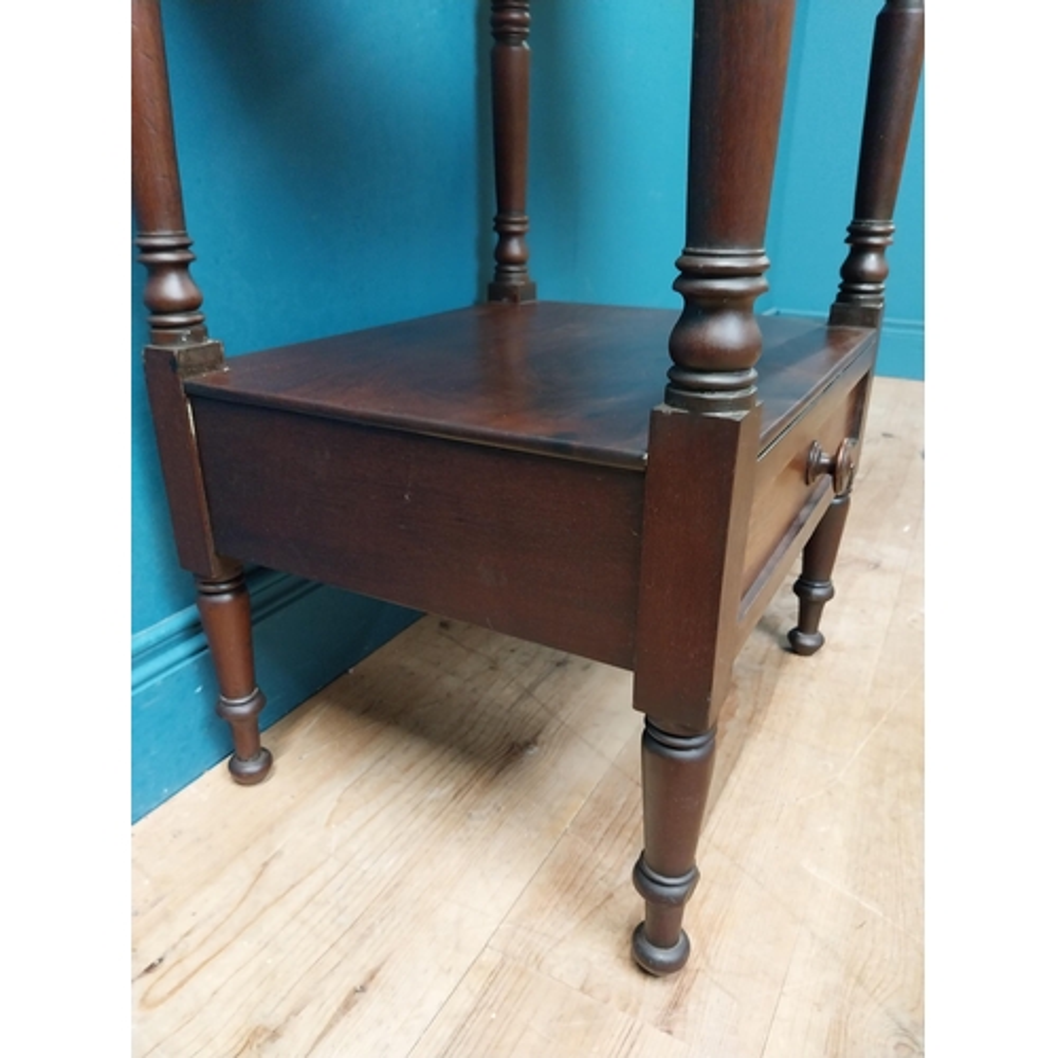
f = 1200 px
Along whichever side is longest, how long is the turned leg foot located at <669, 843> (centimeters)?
16.2 cm.
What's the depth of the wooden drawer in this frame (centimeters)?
88.7 cm.
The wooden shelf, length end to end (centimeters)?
50.7 cm.
